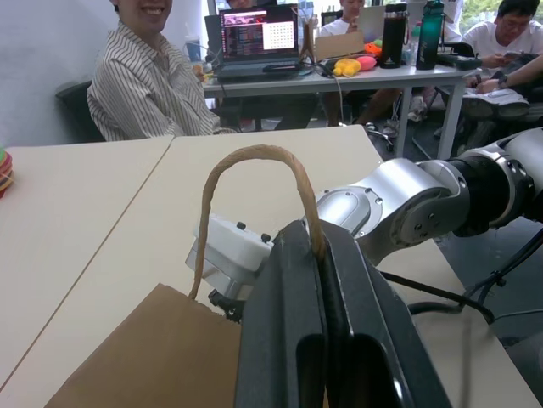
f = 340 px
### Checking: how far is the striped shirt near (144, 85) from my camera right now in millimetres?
~868 mm

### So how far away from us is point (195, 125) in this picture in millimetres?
~991 mm

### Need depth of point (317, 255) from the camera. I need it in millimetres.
~76 mm

